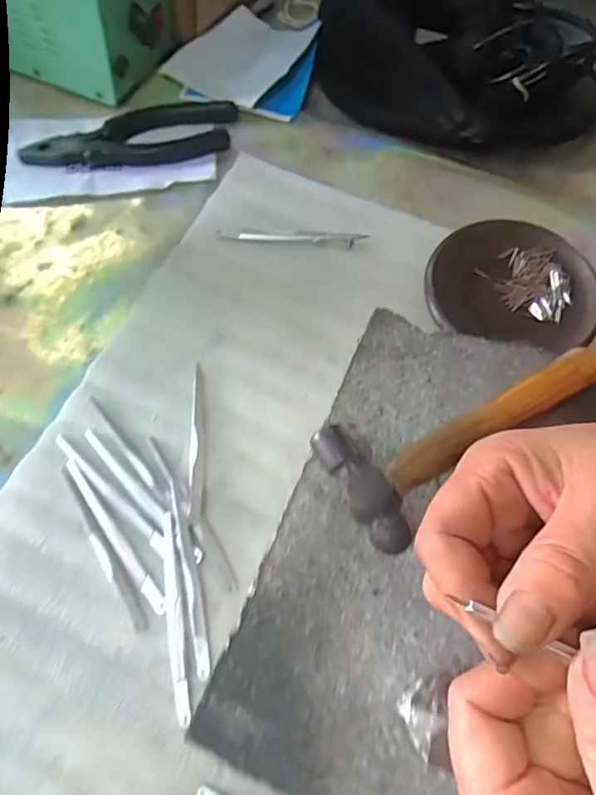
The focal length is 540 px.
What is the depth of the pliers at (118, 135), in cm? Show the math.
Opposite edges: (18, 155), (238, 118)
Actual span across the view ≈ 17.3 cm
Span in the image = √((238 - 18)² + (155 - 118)²) = 223 px
Depth = focal length · actual span / span in the image = 540 · 17.3 / 223 = 41.9 cm
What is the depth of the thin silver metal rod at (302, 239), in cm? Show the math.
Opposite edges: (218, 233), (364, 240)
Actual span across the view ≈ 10.5 cm
Span in the image = √((364 - 218)² + (240 - 233)²) = 146 px
Depth = focal length · actual span / span in the image = 540 · 10.5 / 146 = 38.8 cm
